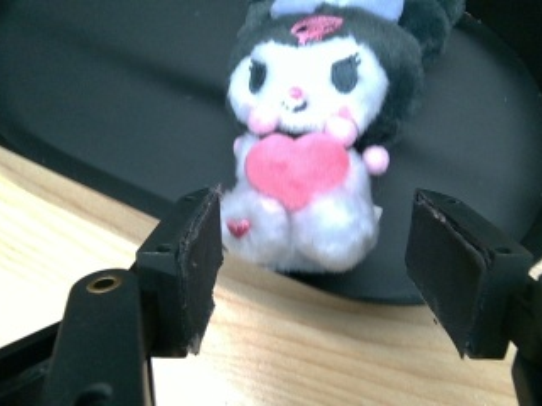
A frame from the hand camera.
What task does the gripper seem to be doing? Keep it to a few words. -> Picking up or placing a plush toy
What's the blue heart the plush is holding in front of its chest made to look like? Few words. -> The heart is pink, not blue.
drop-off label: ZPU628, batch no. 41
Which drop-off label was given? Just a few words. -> ZPU628
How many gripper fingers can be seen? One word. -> Two
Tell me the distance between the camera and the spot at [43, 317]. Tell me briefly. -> Around 0.162 m.
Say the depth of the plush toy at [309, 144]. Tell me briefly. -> 0.109 m, roughly.
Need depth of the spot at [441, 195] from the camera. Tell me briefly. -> It's roughly 0.094 m from the lens.
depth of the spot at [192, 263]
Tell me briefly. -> 0.077 m or so.
